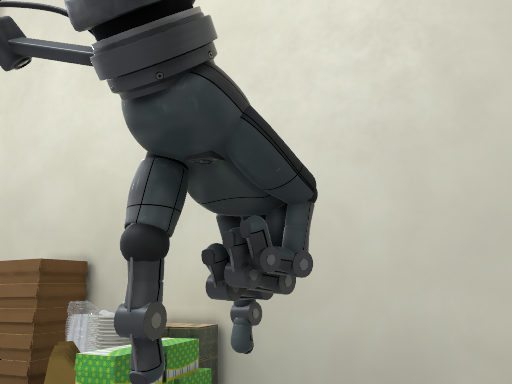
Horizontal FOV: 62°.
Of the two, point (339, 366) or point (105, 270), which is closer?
point (339, 366)

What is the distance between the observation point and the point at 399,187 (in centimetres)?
105.1

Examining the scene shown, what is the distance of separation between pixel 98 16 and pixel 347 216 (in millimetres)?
962

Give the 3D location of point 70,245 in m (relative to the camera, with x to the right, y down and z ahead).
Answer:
(-0.640, 0.185, 1.483)

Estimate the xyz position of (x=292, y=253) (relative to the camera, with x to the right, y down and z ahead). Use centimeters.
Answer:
(2.2, 3.7, 25.7)

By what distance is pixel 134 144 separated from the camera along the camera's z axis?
144.7 cm

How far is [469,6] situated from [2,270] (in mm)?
1502

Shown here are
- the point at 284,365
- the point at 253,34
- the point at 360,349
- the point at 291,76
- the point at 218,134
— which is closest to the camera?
the point at 218,134

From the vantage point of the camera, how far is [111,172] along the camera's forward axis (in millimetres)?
1467

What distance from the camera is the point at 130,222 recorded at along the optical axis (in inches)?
9.23

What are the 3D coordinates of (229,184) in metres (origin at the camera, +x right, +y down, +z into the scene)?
(-0.017, -0.005, 0.268)

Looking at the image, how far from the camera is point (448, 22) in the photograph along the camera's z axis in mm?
1077

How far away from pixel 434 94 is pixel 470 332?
0.56 meters

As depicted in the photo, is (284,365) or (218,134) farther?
(284,365)

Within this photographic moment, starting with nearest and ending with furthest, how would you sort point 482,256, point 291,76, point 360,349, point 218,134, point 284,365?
point 218,134, point 482,256, point 360,349, point 284,365, point 291,76

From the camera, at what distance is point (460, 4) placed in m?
1.07

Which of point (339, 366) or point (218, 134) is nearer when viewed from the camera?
point (218, 134)

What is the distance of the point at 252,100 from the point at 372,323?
0.70 m

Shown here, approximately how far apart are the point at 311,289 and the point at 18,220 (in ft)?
3.85

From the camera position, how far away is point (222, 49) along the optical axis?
1365mm

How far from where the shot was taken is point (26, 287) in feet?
4.14

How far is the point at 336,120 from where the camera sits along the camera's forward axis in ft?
3.79

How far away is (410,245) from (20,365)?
1108 millimetres
